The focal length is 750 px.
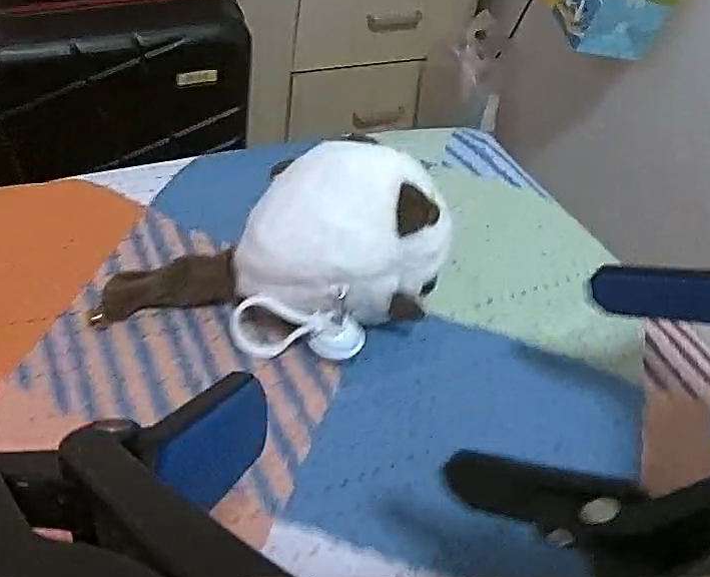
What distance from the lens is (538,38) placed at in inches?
44.36

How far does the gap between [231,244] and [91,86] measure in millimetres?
552

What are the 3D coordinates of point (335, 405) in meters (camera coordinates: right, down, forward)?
(-0.008, 0.044, 0.284)

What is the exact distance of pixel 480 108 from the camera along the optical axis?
3.940ft

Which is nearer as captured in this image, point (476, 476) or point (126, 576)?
point (126, 576)

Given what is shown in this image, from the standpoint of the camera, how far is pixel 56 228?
1.094 ft

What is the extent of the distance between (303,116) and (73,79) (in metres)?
0.531

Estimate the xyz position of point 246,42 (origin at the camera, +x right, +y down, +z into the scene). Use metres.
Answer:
(-0.136, -0.290, 0.860)

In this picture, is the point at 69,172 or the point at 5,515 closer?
the point at 5,515

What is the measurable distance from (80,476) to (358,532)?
17.3 centimetres

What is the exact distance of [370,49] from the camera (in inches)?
47.82

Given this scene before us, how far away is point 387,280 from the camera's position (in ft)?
0.930

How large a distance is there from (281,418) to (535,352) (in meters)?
0.114

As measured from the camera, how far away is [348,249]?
27.5 centimetres

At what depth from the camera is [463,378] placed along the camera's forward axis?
302 mm

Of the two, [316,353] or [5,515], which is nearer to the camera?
[5,515]

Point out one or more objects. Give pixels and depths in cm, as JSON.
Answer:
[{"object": "patchwork blanket", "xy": [478, 390], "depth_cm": 29.7}, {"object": "black suitcase", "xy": [108, 80], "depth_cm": 79.7}, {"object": "round white plush cat", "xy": [347, 229], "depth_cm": 27.5}]

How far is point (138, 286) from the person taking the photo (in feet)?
0.993
